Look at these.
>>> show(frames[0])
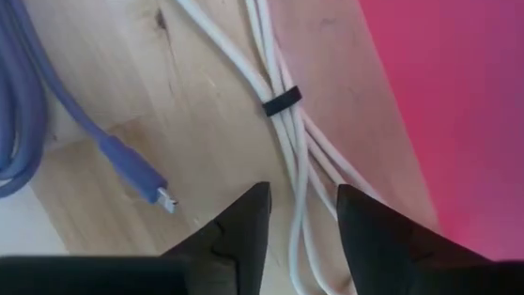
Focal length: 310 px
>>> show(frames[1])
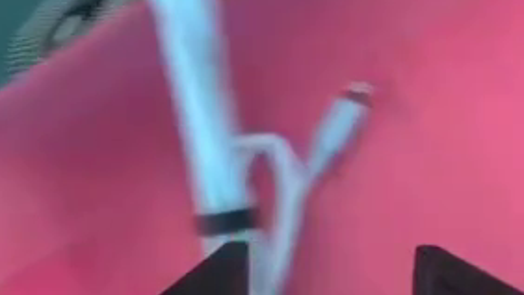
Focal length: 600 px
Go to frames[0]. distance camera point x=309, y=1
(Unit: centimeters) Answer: 9.6 centimetres
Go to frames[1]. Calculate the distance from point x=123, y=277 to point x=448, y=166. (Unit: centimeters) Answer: 10.4 centimetres
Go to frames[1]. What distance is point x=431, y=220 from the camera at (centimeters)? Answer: 16.3 centimetres
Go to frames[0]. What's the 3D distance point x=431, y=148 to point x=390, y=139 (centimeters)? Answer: 1.6 centimetres
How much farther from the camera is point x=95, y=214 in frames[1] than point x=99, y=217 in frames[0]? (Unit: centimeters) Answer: 9.3 centimetres
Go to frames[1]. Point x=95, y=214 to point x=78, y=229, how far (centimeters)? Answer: 0.8 centimetres
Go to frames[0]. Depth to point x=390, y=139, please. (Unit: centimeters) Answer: 10.7 centimetres
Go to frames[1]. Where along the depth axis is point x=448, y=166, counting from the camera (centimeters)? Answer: 16.6 centimetres
